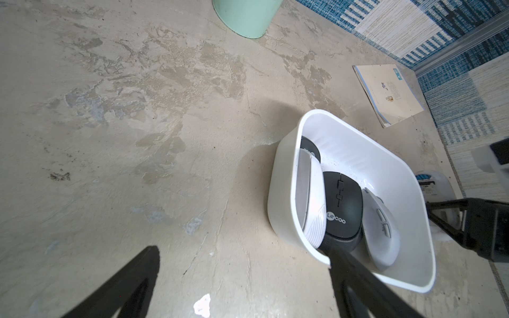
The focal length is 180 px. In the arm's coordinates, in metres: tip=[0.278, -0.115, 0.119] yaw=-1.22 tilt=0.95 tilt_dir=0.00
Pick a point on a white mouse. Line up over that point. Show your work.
White mouse: at (379, 222)
Going straight down, the gripper lands at: (202, 245)
Error right in the picture ≈ 0.230 m
Error up in the picture ≈ 0.024 m
Picture right, in the arm's axes = (cos(yaw), sin(yaw)) = (cos(-1.22), sin(-1.22)) = (0.344, -0.939)
Picture up, in the arm's axes = (-sin(yaw), cos(yaw)) = (0.939, 0.344)
Move = error right × picture right + error up × picture up = 0.230 × (0.344, -0.939) + 0.024 × (0.939, 0.344) = (0.102, -0.208) m
Goal = tip + move = (0.278, -0.115) + (0.102, -0.208) = (0.380, -0.323) m
Length of the move = √(0.102² + (-0.208)²) = 0.232 m
Lined up before moving (within 0.02 m)? 0.232 ≥ 0.02, so no
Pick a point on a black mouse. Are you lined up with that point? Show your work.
Black mouse: at (343, 193)
Going straight down, the gripper lands at: (202, 245)
Error right in the picture ≈ 0.156 m
Error up in the picture ≈ 0.053 m
Picture right, in the arm's axes = (cos(yaw), sin(yaw)) = (cos(-1.22), sin(-1.22)) = (0.344, -0.939)
Picture up, in the arm's axes = (-sin(yaw), cos(yaw)) = (0.939, 0.344)
Move = error right × picture right + error up × picture up = 0.156 × (0.344, -0.939) + 0.053 × (0.939, 0.344) = (0.103, -0.128) m
Goal = tip + move = (0.278, -0.115) + (0.103, -0.128) = (0.381, -0.243) m
Length of the move = √(0.103² + (-0.128)²) = 0.164 m
Lined up (within 0.02 m)? 0.164 ≥ 0.02, so no
